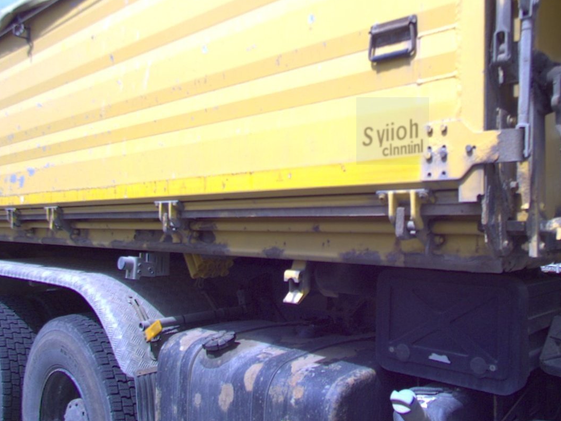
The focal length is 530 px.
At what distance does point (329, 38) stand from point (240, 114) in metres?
0.62

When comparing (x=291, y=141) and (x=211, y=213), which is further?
(x=211, y=213)

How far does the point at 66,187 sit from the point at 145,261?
57 centimetres

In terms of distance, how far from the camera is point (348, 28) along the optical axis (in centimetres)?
136

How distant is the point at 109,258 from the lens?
307 centimetres

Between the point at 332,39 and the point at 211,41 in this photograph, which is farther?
the point at 211,41

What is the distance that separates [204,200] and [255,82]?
0.51 m

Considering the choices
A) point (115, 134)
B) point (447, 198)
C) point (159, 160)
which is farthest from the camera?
point (159, 160)

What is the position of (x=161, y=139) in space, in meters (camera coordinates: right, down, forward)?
(-0.46, -0.27, 2.10)

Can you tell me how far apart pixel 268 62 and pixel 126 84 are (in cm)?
48

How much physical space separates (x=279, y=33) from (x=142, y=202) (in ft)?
4.11

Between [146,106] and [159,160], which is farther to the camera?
[159,160]

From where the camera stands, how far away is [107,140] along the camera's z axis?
1815 mm

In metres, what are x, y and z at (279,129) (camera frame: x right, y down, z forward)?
(0.00, -0.28, 1.88)

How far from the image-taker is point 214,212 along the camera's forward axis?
162 cm

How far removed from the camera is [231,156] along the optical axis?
77.0 inches

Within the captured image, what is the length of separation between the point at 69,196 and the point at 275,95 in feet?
4.39

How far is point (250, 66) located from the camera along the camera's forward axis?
188 cm

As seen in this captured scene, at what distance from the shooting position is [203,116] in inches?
77.5

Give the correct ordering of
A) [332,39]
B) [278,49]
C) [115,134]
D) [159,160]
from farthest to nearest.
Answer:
1. [159,160]
2. [115,134]
3. [278,49]
4. [332,39]

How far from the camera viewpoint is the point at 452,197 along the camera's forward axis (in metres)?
1.17

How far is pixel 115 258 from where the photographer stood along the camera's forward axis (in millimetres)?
3061

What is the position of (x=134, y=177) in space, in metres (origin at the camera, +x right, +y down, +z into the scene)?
(-0.54, -0.12, 2.02)
